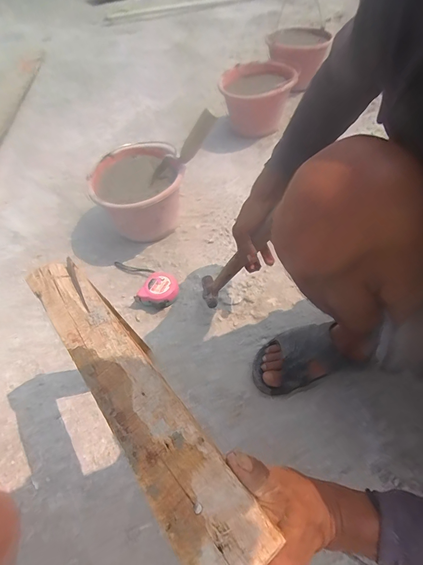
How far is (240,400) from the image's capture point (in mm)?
577

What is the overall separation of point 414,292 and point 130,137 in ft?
3.77

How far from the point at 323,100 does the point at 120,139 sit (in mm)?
904

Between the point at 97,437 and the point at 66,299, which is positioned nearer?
the point at 66,299

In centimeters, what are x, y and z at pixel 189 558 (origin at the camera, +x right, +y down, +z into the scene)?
(-1.3, 16.2, 18.9)

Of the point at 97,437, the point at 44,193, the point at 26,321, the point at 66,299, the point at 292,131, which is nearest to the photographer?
the point at 66,299

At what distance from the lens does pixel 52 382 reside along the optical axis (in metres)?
0.64

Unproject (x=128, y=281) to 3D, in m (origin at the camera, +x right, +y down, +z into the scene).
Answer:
(-0.198, -0.003, 0.764)

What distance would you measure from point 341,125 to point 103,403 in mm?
495

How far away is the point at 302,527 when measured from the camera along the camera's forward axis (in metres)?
0.23

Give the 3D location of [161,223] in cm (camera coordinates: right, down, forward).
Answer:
(-12.4, -14.7, 79.7)

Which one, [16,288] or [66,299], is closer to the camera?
[66,299]

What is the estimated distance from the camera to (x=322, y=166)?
0.772 feet

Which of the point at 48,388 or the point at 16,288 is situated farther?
the point at 16,288

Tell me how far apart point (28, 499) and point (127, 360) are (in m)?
0.41

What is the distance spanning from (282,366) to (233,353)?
103mm

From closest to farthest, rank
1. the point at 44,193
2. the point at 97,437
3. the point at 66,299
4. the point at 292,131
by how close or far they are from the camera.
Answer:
the point at 66,299
the point at 292,131
the point at 97,437
the point at 44,193

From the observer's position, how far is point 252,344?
64.2 cm

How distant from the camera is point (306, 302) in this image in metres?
0.68

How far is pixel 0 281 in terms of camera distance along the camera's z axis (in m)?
0.80

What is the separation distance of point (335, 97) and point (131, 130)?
90.2 cm

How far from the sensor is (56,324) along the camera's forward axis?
13.44 inches

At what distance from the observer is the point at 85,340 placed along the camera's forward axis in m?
0.32
